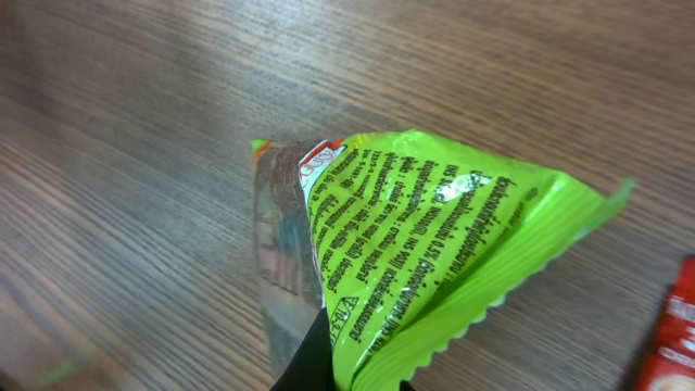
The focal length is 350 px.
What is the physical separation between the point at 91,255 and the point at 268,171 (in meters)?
0.164

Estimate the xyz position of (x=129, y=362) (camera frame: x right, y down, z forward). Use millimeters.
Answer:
(-157, 123, 255)

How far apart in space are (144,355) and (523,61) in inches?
11.60

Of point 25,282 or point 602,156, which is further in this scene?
point 25,282

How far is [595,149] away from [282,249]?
154 millimetres

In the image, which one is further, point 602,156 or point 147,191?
point 147,191

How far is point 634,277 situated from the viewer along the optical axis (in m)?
0.144

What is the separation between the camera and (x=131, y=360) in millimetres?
254

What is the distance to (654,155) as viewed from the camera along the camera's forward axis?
136mm

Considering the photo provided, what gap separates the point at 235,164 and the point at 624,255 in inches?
7.52

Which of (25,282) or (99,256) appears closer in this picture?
(99,256)

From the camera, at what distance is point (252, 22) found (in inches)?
7.22

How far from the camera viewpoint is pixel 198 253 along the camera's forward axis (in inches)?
8.57

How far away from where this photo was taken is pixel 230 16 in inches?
7.36

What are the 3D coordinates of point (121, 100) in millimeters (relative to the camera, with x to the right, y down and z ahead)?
(-140, -59, 220)

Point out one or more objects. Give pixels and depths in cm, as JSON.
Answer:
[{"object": "red packet", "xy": [672, 348], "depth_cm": 14.2}]

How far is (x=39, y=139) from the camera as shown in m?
0.250

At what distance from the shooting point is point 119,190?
23.2cm
